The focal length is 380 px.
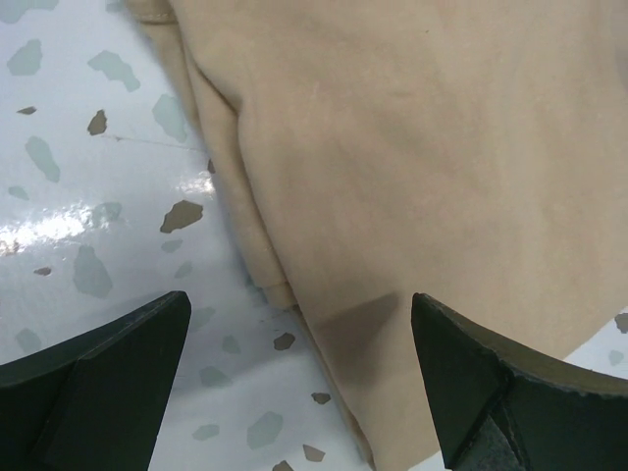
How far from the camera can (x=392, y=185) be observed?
6.56 inches

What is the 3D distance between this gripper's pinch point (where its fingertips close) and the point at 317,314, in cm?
1.5

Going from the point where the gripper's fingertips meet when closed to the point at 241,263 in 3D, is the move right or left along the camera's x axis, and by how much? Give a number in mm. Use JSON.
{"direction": "left", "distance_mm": 27}

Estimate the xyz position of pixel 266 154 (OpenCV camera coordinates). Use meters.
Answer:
(-0.021, -0.032, 0.146)

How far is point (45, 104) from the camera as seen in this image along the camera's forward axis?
0.469 ft

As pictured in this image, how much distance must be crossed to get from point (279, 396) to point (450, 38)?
185 millimetres

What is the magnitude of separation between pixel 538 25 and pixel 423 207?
119mm

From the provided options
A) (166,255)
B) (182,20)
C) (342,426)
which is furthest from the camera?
(342,426)

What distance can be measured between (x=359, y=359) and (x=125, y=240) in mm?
110

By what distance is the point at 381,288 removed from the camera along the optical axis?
0.166 metres

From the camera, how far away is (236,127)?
15.1 centimetres

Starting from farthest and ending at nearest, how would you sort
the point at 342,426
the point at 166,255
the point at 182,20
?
1. the point at 342,426
2. the point at 166,255
3. the point at 182,20

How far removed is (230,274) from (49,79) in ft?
0.333

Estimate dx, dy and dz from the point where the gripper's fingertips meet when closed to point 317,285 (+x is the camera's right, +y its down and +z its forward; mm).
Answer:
(7, -5, 9)

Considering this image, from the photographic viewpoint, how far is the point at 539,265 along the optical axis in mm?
204

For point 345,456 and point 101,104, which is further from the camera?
point 345,456

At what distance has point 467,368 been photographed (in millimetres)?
94

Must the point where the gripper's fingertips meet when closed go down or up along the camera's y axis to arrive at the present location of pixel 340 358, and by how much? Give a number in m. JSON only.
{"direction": "down", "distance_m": 0.027}

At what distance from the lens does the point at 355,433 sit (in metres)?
0.187

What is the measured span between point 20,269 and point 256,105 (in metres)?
0.109

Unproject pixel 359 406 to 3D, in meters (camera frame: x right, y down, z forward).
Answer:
(0.018, 0.075, 0.170)

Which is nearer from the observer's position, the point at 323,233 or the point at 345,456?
the point at 323,233

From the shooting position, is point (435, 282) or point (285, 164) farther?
point (435, 282)

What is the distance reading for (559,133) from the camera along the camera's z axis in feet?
0.665

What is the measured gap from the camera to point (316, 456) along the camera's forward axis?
7.39 inches

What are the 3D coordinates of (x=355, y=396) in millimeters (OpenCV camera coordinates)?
(16, 70, 169)

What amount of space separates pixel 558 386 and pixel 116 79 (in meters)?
0.173
